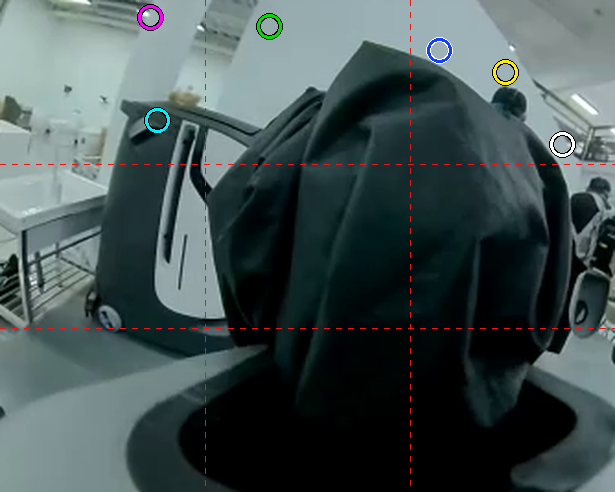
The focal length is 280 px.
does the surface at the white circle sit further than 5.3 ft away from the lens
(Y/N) Y
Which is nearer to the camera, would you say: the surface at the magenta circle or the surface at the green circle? I'd say the surface at the magenta circle.
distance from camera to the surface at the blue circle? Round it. The camera is 7 ft from the surface at the blue circle.
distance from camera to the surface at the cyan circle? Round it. 3 ft from the camera.
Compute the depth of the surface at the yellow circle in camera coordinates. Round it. Depth: 7 ft.
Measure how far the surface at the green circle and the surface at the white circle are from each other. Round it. Just about 11 ft.
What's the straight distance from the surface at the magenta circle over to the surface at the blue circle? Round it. Roughly 8 ft.
